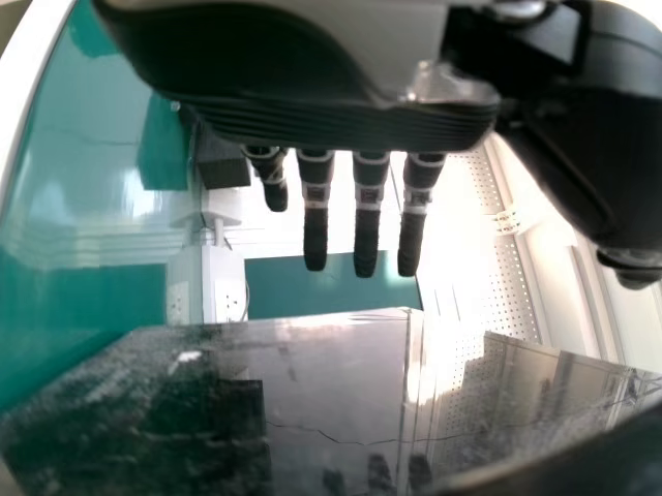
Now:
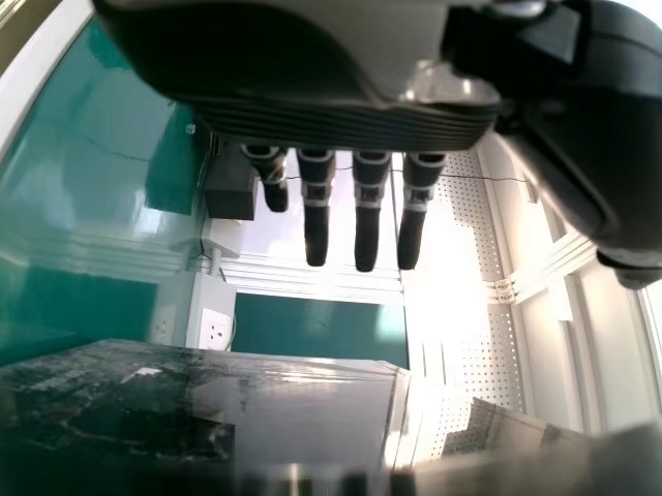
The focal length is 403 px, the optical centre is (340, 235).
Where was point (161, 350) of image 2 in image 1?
[192, 331]
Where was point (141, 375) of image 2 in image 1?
[184, 362]
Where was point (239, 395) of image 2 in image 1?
[287, 365]
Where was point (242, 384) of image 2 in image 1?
[285, 353]
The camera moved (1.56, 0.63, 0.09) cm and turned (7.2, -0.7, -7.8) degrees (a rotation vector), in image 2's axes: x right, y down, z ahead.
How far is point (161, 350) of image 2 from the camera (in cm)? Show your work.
Same point in image 1: (192, 331)
Lens distortion: too large to triangulate
Depth by eye ≈ 28.7 cm
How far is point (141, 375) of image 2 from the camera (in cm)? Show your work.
Same point in image 1: (184, 362)
Lens distortion: too large to triangulate
Depth by eye ≈ 19.5 cm
